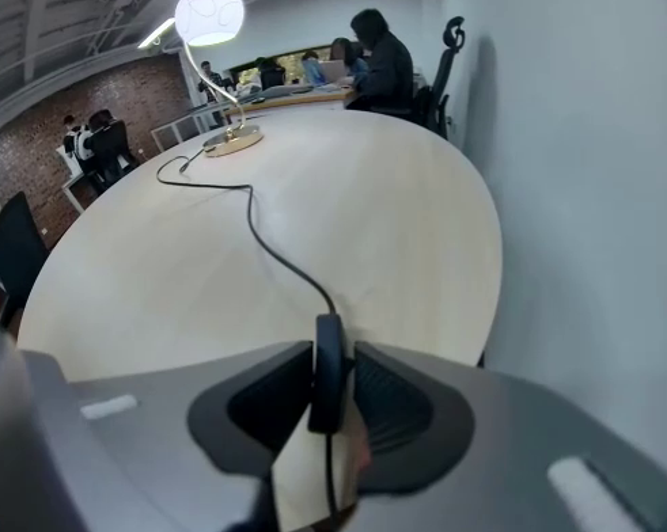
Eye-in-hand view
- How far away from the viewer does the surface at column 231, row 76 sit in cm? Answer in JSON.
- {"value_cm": 312.3}
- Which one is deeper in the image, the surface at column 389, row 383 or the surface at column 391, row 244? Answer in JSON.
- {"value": "surface at column 391, row 244"}
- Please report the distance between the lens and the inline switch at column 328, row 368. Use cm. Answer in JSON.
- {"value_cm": 10.2}
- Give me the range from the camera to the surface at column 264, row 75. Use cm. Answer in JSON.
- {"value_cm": 161.7}
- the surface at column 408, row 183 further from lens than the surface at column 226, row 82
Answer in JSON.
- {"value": false}
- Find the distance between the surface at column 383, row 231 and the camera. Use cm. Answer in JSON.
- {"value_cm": 18.4}
